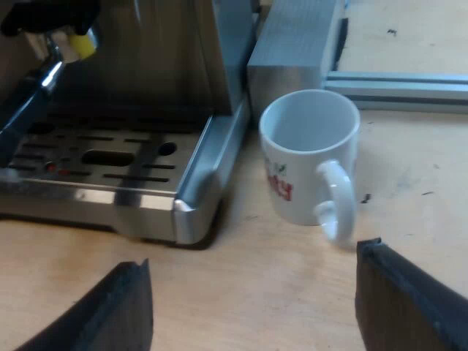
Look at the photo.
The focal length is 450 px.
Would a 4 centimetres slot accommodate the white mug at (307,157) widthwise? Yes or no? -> no
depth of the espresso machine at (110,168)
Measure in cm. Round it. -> 42 centimetres
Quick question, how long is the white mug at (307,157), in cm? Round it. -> 12 centimetres
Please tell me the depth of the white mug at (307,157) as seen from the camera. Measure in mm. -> 346 millimetres
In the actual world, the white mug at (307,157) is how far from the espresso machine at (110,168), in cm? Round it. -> 19 centimetres
